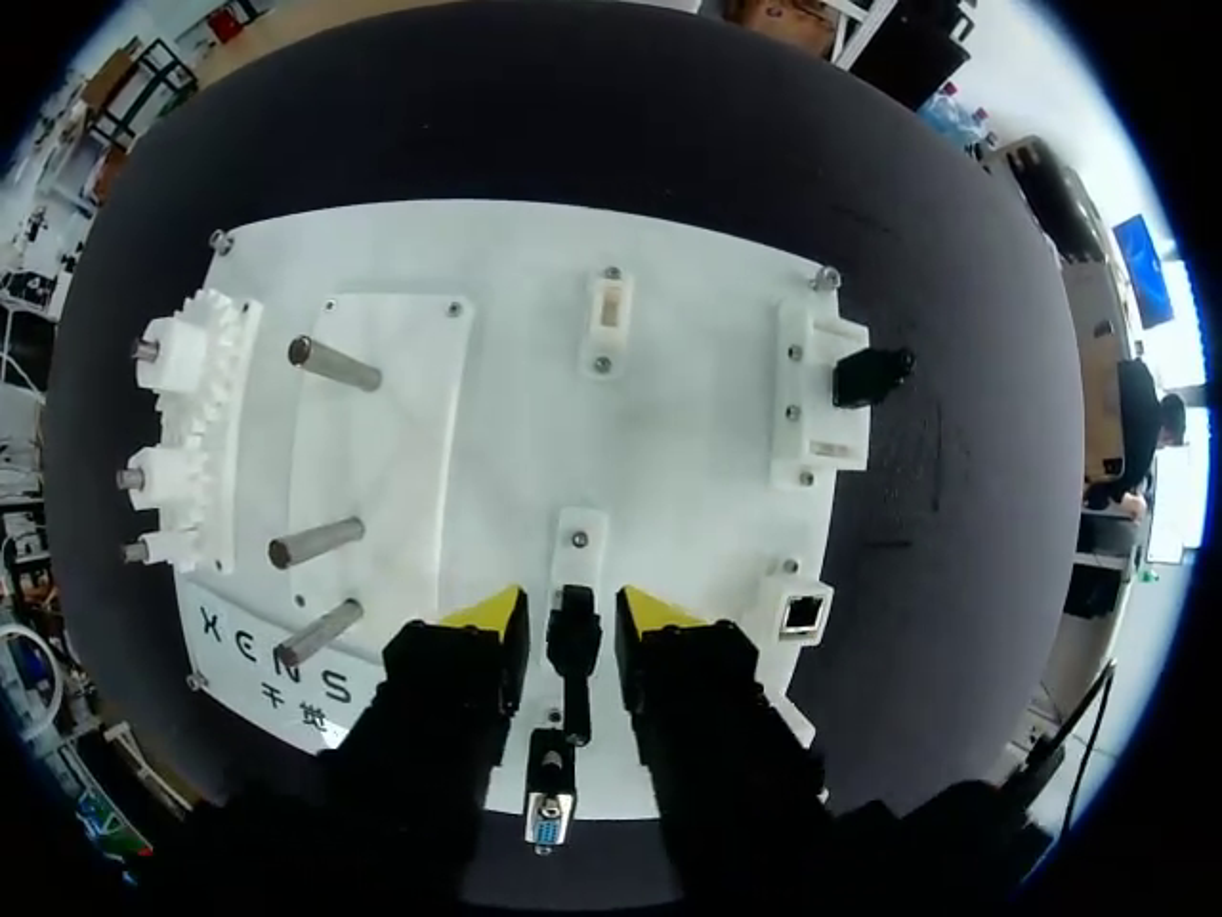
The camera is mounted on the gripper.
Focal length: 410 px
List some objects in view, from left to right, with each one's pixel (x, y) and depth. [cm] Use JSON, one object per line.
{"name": "metal peg", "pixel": [287, 553], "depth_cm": 7.5}
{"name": "metal peg", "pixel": [298, 648], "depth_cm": 7.6}
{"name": "metal peg", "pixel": [308, 354], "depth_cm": 7.8}
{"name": "white task board", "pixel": [447, 405], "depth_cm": 12.1}

